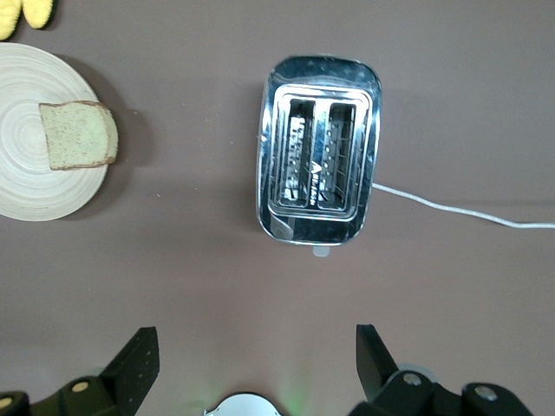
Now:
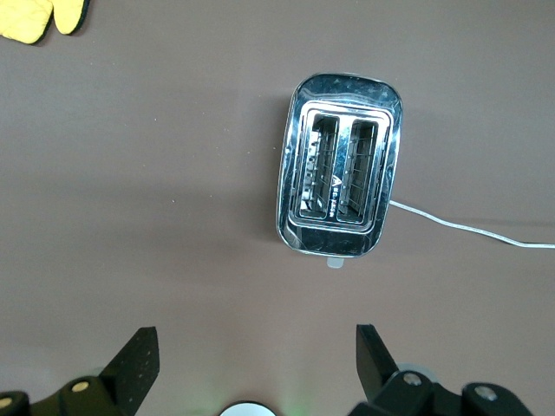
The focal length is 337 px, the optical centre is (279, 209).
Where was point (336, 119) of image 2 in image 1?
[313, 103]
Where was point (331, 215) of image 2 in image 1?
[312, 203]
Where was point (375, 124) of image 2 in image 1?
[354, 106]
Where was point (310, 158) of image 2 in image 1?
[292, 145]
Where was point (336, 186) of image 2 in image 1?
[315, 173]
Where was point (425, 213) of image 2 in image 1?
[415, 197]
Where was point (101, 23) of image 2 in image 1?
[72, 16]
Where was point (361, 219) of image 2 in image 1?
[343, 206]
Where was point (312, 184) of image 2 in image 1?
[295, 171]
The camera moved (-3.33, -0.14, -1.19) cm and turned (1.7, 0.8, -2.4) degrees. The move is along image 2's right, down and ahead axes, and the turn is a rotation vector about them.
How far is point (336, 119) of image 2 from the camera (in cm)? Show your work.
Match in image 1: (313, 103)
Lens distortion: small
Corrected for the turn = (313, 103) rotated by (-1.7, -0.8, 2.4) degrees = (312, 115)
Shift in x = 312 − 336 = -24 px
Pixels from centre = 312 − 279 = 33 px
Depth = (focal length × move right − pixels from centre × move ahead) ÷ shift = (337 × (-3.33) − 33 × (-1.19)) ÷ (-24) = (-1122.21 − (-39.27)) ÷ (-24) = -1082.94 ÷ (-24) = 45.1 cm
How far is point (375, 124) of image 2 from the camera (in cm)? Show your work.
Match in image 1: (354, 106)
Lens distortion: small
Corrected for the turn = (354, 106) rotated by (-1.7, -0.8, 2.4) degrees = (352, 120)
Shift in x = 352 − 375 = -23 px
Pixels from centre = 352 − 279 = 73 px
Depth = (focal length × move right − pixels from centre × move ahead) ÷ shift = (337 × (-3.33) − 73 × (-1.19)) ÷ (-23) = (-1122.21 − (-86.87)) ÷ (-23) = -1035.34 ÷ (-23) = 45.0 cm
